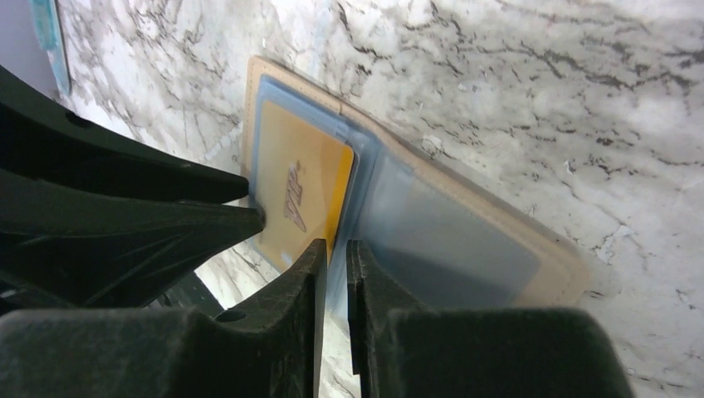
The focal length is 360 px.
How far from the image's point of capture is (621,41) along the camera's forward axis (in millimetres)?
81

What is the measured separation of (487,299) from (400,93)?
0.253 ft

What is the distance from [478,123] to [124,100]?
0.338 metres

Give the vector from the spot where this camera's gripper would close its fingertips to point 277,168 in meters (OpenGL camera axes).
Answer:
(-0.030, 0.034, -0.024)

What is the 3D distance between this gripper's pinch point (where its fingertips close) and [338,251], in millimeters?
13

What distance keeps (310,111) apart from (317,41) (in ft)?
0.091

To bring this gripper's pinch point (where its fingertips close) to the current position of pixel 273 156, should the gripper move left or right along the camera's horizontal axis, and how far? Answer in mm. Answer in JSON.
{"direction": "left", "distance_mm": 32}

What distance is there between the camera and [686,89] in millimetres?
76

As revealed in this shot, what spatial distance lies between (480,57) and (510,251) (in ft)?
0.195

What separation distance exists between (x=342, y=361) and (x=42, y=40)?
1.688 feet

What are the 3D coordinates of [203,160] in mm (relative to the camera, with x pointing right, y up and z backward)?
(-104, 28, -247)

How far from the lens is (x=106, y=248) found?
0.141 m

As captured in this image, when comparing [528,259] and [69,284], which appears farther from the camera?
[69,284]

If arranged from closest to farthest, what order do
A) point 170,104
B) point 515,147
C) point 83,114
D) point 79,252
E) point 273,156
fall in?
point 515,147, point 79,252, point 273,156, point 170,104, point 83,114

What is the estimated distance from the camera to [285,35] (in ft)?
0.515

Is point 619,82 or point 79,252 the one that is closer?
point 619,82

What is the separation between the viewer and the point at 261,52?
172mm

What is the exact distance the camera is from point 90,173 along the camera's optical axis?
147mm

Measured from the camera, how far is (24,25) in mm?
479

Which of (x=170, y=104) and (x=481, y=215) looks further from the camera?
(x=170, y=104)

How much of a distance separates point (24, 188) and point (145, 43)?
7.69 inches

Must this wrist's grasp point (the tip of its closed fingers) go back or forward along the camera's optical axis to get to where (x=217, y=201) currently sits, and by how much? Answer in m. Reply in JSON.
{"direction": "forward", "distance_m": 0.041}

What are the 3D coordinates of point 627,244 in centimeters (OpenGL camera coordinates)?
(7.0, -1.1, -9.1)

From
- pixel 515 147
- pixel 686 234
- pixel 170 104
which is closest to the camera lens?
pixel 686 234

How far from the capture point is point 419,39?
11.5cm

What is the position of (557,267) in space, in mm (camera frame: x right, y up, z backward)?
(59, -19, -104)

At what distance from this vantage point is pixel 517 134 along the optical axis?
0.103 meters
